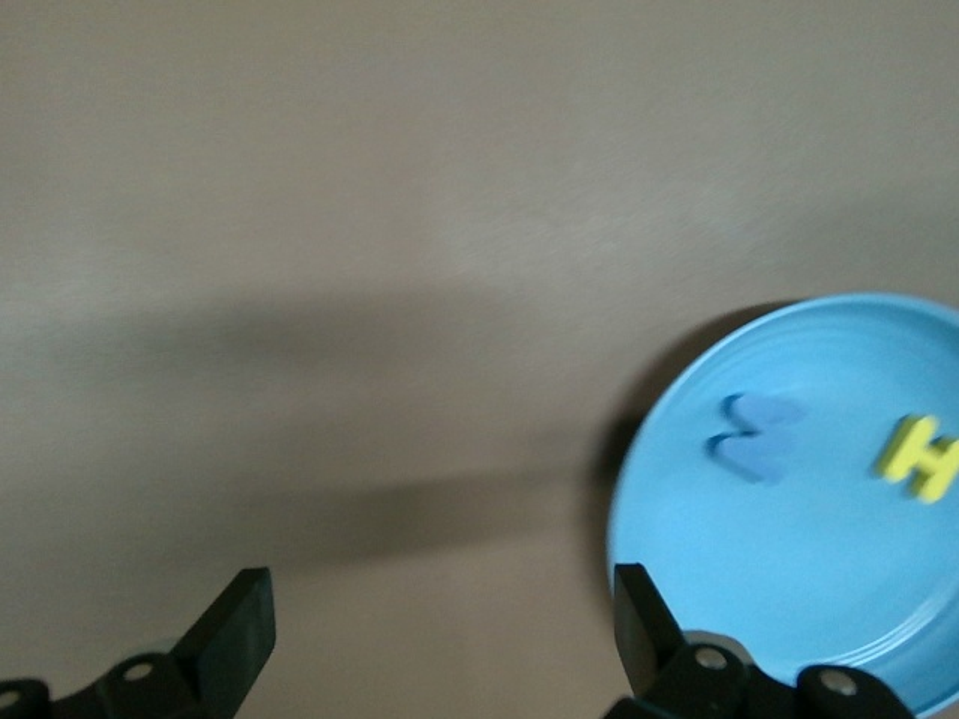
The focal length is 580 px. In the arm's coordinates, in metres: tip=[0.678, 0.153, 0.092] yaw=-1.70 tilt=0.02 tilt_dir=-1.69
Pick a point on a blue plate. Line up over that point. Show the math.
Blue plate: pixel (820, 565)
Where the gripper would land: (452, 472)
Error right in the picture ≈ 0.168 m
Error up in the picture ≈ -0.048 m
Picture right, in the arm's axes = (cos(yaw), sin(yaw)) = (cos(-1.70), sin(-1.70)) = (-0.129, -0.992)
Picture up, in the arm's axes = (-sin(yaw), cos(yaw)) = (0.992, -0.129)
Move = error right * picture right + error up * picture up = 0.168 * (-0.129, -0.992) + (-0.048) * (0.992, -0.129) = (-0.069, -0.160) m
Goal = tip + move = (0.678, 0.153) + (-0.069, -0.160) = (0.609, -0.007) m
Length of the move = sqrt((-0.069)^2 + (-0.160)^2) = 0.174 m
Already lined up (within 0.02 m)? 0.174 >= 0.02, so no
